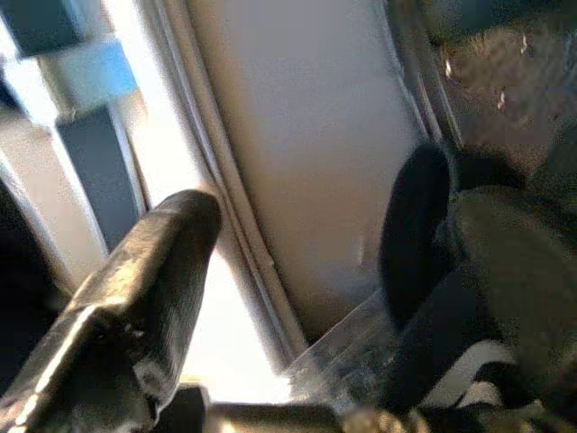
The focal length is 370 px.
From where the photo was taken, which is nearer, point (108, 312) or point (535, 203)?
point (108, 312)

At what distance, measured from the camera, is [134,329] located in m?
0.055

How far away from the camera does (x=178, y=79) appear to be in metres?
0.103

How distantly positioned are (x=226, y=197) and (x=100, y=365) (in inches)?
2.62

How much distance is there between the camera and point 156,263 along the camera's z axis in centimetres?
6.0

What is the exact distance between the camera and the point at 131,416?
60mm

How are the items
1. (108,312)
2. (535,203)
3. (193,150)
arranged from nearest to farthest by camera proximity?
(108,312)
(535,203)
(193,150)

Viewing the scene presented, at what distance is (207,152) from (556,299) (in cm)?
9.2

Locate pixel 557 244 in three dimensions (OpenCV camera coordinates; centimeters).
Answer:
(4.8, 0.6, 6.6)

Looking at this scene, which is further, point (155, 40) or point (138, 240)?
point (155, 40)

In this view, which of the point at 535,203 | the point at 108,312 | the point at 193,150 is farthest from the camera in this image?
the point at 193,150

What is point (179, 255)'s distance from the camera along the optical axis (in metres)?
0.066

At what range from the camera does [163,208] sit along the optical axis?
0.076 metres

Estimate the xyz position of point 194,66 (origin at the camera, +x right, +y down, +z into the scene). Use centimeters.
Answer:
(-2.7, -4.2, 10.5)

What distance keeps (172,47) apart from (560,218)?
0.100m

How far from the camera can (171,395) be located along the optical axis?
0.069 m

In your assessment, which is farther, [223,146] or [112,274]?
[223,146]

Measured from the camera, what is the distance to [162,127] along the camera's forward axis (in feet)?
0.355

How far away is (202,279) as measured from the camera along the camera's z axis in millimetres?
79

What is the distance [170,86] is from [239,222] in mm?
44

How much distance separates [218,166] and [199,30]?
4.0 cm

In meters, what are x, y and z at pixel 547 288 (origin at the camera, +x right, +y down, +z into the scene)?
(0.048, 0.014, 0.068)
